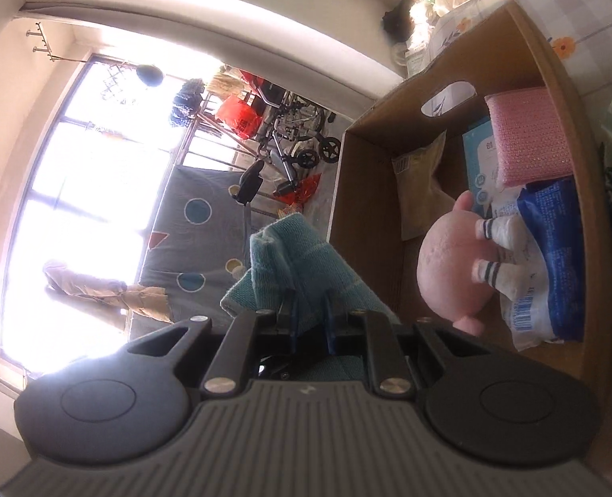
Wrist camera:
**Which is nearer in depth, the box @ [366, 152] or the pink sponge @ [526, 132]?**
pink sponge

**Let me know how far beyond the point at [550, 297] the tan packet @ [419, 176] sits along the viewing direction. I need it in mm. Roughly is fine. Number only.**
185

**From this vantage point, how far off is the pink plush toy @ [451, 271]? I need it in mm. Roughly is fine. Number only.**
227

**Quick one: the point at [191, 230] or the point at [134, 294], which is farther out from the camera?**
point at [191, 230]

